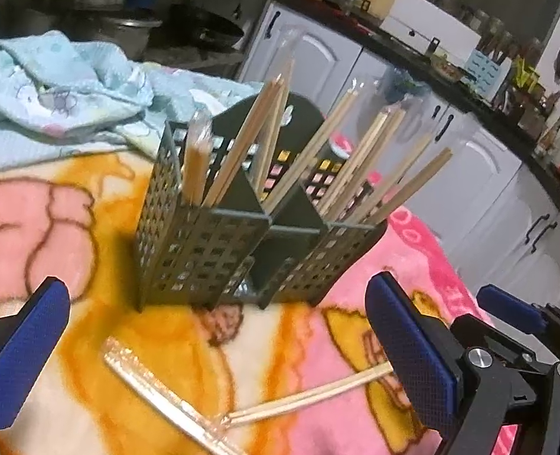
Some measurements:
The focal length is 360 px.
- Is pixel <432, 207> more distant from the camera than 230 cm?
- no
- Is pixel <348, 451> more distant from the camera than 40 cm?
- no
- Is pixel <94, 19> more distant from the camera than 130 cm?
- no
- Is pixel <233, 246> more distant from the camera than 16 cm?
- yes
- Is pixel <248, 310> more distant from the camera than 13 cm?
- yes
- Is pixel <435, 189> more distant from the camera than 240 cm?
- no
